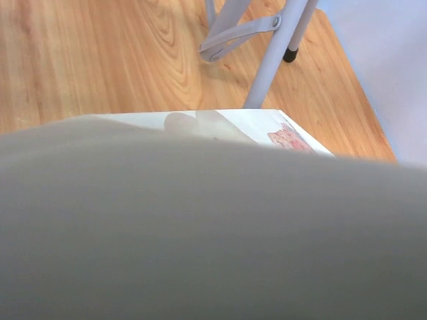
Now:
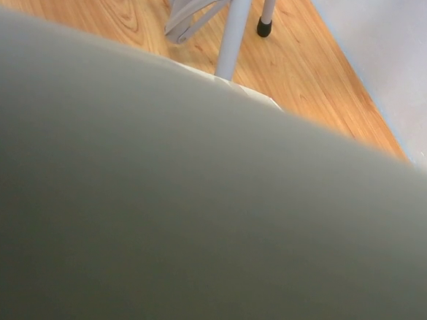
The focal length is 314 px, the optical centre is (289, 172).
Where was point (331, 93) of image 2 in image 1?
[345, 122]
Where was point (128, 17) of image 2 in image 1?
[166, 31]
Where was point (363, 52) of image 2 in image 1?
[379, 86]
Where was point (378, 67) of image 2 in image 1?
[393, 102]
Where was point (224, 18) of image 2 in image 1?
[253, 41]
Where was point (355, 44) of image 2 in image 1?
[372, 78]
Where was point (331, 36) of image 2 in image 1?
[350, 68]
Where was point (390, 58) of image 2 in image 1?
[406, 95]
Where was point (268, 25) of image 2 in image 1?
[294, 52]
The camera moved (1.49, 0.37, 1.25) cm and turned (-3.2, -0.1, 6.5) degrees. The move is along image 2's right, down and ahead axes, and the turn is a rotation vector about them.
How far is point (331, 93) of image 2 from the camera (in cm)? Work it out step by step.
Match in image 1: (345, 122)
Lens distortion: small
Corrected for the turn = (345, 122) rotated by (3.2, 0.1, -6.5) degrees = (339, 98)
Parallax in x = 339 - 331 = 8 px, too small to triangulate
Depth by eye ≈ 45.7 cm
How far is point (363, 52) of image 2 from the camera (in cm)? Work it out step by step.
Match in image 1: (379, 86)
Lens distortion: small
Corrected for the turn = (379, 86) rotated by (3.2, 0.1, -6.5) degrees = (370, 57)
Parallax in x = 370 - 363 = 7 px, too small to triangulate
Depth by eye ≈ 50.8 cm
